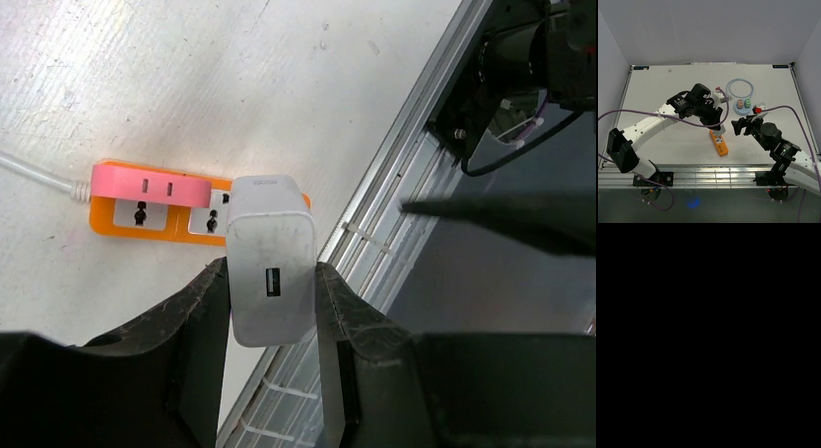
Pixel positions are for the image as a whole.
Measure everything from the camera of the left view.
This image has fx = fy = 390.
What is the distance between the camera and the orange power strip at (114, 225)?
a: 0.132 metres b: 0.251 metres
b: 0.251 metres
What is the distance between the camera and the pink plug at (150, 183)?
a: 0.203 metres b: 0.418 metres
a: 0.203 metres
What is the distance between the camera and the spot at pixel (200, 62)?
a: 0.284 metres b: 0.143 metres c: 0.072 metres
a: 0.284 metres
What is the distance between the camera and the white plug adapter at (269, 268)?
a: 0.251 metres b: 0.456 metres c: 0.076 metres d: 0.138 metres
d: 0.138 metres
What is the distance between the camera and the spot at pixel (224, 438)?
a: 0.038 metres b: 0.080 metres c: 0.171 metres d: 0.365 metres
d: 0.365 metres
